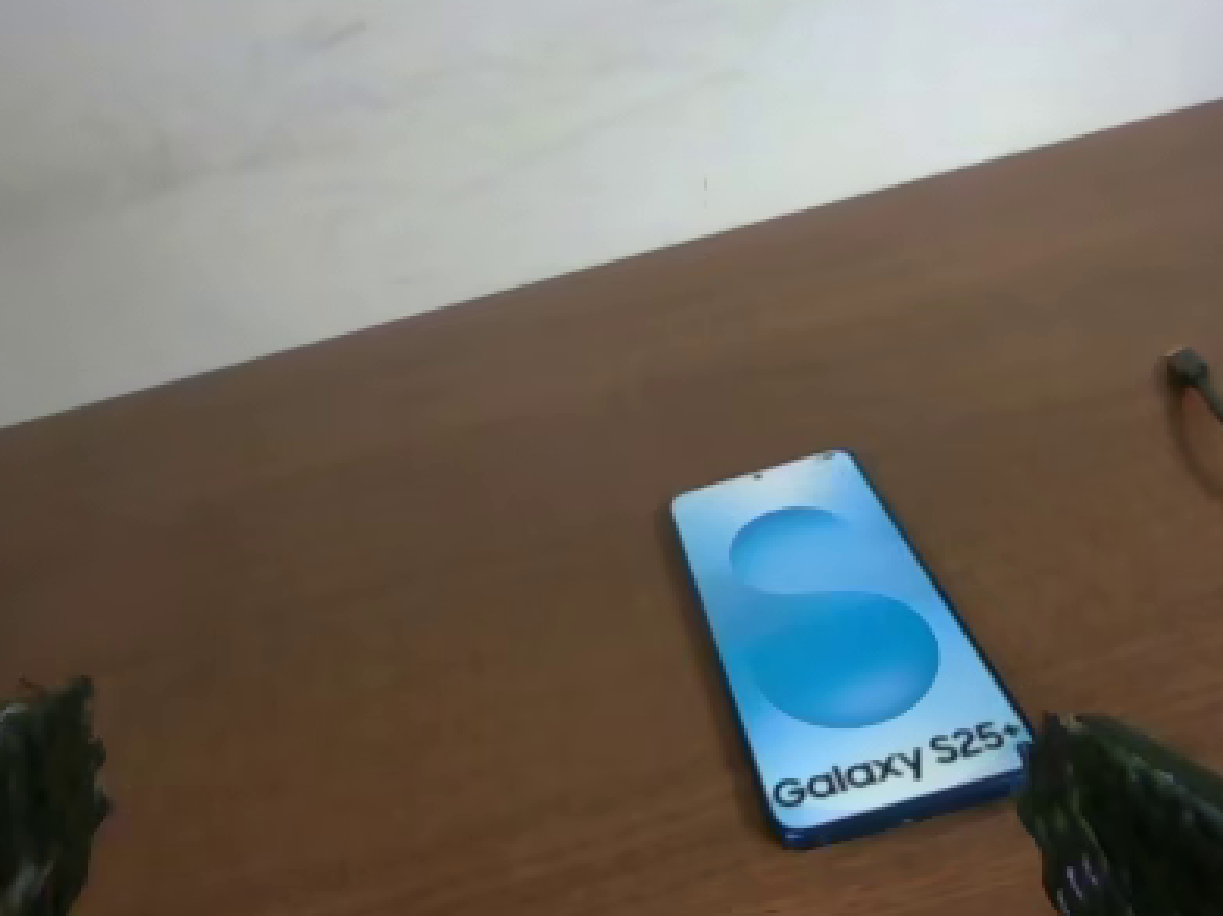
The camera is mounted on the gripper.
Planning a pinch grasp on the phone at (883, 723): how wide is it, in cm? roughly 7.5 cm
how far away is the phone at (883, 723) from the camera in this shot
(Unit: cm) 29.4 cm.
